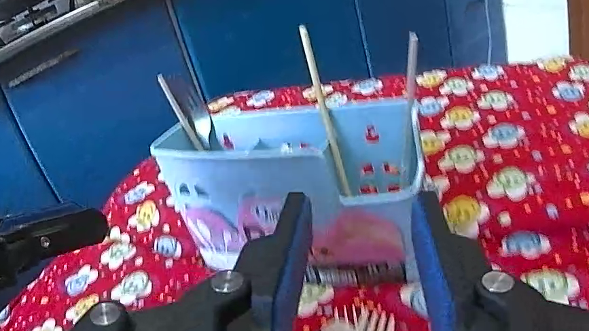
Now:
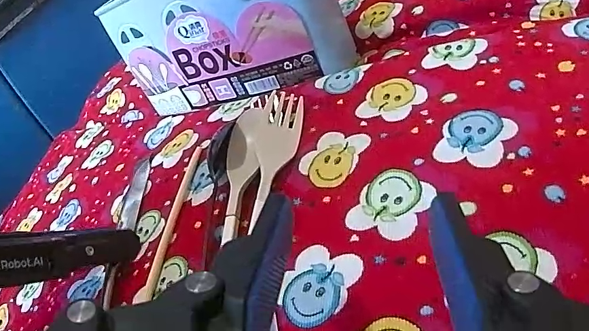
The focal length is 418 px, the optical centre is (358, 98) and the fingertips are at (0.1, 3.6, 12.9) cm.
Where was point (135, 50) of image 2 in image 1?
[197, 208]
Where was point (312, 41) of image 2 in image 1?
[405, 254]
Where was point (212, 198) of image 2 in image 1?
out of view
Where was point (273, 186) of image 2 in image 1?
out of view
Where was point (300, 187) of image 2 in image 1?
out of view
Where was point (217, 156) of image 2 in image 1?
out of view
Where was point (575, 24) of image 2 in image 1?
out of view
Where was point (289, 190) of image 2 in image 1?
out of view
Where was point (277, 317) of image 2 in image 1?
out of view
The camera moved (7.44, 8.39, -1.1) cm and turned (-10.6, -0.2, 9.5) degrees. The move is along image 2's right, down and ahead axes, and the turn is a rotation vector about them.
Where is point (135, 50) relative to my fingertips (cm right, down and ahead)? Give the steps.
In image 1: (197, 208)
Lens distortion: too large to triangulate
Depth ≈ 30.4 cm
Right of the camera ≈ -18.2 cm
Down from the camera ≈ -3.9 cm
Offset = (right, down, depth) - fingertips = (-18.2, -3.9, 30.4) - (0.1, 3.6, 12.9) = (-18.3, -7.5, 17.5) cm
Between the fingers? no
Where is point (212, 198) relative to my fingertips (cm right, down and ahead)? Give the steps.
In image 1: out of view, so can't triangulate
Depth ≈ 22.4 cm
Right of the camera ≈ -8.3 cm
Down from the camera ≈ 5.7 cm
Offset = (right, down, depth) - fingertips = (-8.3, 5.7, 22.4) - (0.1, 3.6, 12.9) = (-8.4, 2.1, 9.5) cm
Between the fingers? no
